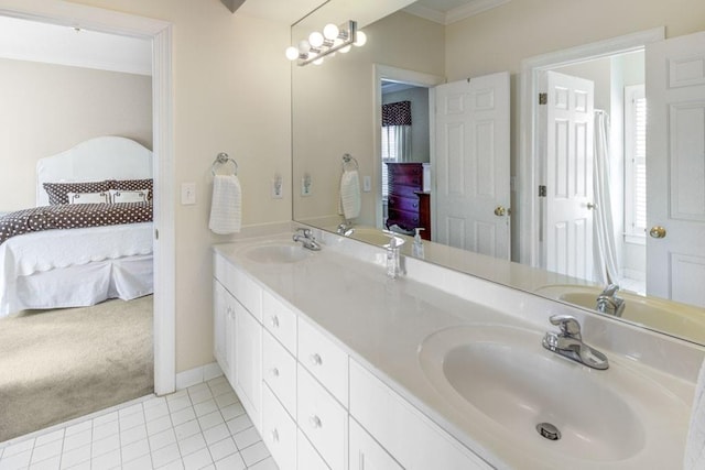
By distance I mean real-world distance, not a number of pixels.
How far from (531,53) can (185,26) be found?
1.80 meters

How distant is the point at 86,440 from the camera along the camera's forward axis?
1894 mm

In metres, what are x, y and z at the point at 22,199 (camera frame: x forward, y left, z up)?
(4.90, 4.09, 0.44)

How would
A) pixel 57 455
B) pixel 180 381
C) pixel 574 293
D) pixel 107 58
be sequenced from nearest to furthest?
pixel 574 293 < pixel 57 455 < pixel 180 381 < pixel 107 58

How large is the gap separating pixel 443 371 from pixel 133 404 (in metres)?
1.97

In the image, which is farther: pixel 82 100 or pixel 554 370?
pixel 82 100

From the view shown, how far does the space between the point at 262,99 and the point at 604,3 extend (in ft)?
6.13

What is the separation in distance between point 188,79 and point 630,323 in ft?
7.40

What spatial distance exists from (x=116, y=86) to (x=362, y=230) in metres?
4.97

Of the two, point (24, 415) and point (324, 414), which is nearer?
point (324, 414)

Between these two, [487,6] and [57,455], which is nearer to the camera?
[487,6]

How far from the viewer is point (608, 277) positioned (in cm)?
109

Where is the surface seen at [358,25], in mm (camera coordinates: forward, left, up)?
(2072, -32, 1096)

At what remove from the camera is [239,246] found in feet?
7.55

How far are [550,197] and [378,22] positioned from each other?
125 centimetres

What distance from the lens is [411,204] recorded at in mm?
1738

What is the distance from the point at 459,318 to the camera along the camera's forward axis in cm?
123

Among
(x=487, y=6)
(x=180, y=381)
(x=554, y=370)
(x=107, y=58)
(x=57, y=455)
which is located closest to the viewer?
(x=554, y=370)

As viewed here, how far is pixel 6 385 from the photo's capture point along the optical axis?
231 cm

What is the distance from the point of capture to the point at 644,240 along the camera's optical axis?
1.00 m

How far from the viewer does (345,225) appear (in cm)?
224

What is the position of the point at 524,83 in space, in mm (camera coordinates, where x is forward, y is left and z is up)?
(1295, -564, 498)

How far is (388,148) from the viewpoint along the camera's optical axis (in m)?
1.85
